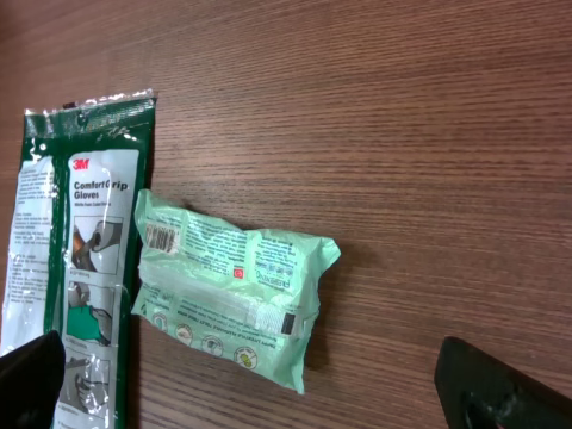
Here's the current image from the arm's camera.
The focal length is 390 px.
Q1. the spot at <150, 44> or the spot at <240, 193> nearer to camera
A1. the spot at <240, 193>

Q2. In the actual world, the spot at <571, 372> is how far from the spot at <150, 44> in meters?
A2. about 0.303 m

Q3. Determine whether the spot at <571, 372> or the spot at <91, 238> is closer to the camera.
A3. the spot at <571, 372>

Q4. From where this photo was taken, how far away is the spot at <29, 93> in meters?
A4. about 0.319 m

